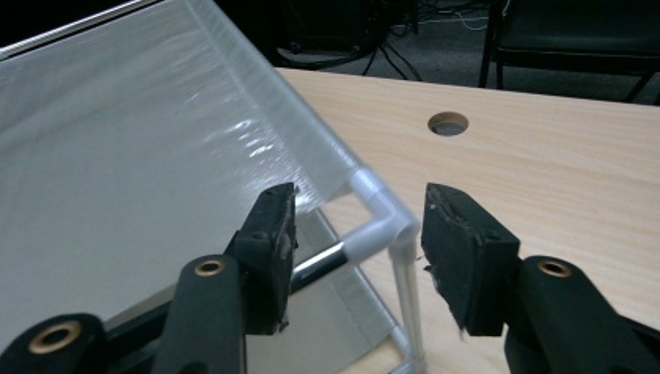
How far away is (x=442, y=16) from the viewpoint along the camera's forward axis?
1.980m

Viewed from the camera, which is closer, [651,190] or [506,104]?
[651,190]

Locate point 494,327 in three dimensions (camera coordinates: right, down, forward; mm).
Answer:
(36, 31, 74)

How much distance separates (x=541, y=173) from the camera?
0.354 meters

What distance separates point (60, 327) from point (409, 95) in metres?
0.492

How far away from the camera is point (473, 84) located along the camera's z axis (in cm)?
149.0

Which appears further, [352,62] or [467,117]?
[352,62]

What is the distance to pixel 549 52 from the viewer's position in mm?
877

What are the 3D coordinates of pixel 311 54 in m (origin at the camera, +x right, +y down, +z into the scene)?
(-0.101, -0.746, 1.914)

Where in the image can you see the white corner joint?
[382, 227]

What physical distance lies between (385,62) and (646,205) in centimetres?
162.0

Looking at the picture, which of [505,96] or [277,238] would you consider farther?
[505,96]

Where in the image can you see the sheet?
(139, 179)

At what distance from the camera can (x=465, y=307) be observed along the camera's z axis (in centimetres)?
7.5

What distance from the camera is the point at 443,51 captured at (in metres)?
1.727

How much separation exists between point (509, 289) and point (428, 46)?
194.2cm

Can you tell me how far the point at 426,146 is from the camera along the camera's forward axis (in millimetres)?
415

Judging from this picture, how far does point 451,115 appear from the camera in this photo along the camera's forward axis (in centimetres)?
45.0

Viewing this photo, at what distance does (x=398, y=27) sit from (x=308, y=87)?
5.539 feet
